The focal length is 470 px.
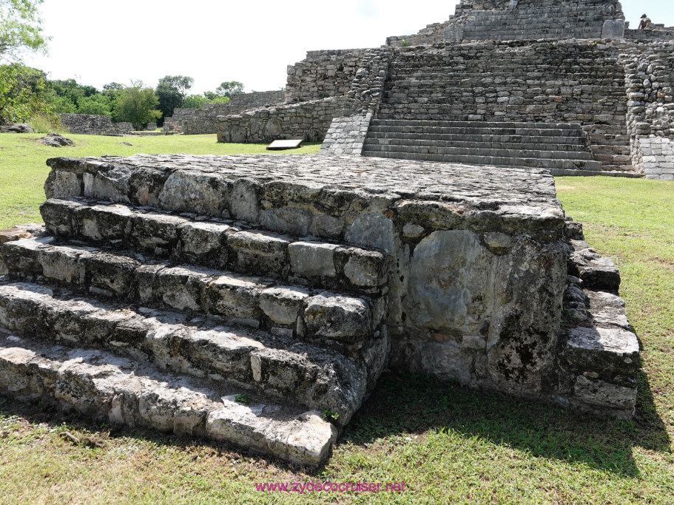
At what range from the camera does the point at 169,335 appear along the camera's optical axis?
2746 millimetres

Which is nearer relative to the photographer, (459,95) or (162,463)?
(162,463)

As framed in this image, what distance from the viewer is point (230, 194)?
11.1 ft

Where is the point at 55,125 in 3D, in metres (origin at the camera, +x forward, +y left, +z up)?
(18.27, 11.10, 5.03)

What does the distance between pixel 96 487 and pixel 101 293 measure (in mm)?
1436

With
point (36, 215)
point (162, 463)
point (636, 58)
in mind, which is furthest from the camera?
point (636, 58)

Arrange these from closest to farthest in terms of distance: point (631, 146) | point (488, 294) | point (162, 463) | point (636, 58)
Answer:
point (162, 463)
point (488, 294)
point (631, 146)
point (636, 58)

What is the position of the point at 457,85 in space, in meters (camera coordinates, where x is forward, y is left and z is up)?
(14.14, -3.64, 5.05)

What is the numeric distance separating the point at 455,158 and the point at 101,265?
9.38 metres

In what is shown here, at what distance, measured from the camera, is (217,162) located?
13.9 feet

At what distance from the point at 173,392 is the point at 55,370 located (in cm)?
77

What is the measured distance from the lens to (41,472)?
2.19 m

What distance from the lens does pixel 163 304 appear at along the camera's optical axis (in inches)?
120

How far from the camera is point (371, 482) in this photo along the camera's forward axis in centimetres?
213

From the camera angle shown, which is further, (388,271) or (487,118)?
(487,118)

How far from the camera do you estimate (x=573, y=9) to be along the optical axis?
19.7m

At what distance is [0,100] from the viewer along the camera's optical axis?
51.9 ft

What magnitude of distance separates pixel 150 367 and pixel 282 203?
133 cm

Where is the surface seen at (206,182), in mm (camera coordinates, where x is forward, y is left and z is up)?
(3419, 964, 517)

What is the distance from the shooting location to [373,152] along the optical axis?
11795mm

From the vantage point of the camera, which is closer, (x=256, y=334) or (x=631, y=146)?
(x=256, y=334)

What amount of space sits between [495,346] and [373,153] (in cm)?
952

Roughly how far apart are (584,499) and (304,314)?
5.25 ft
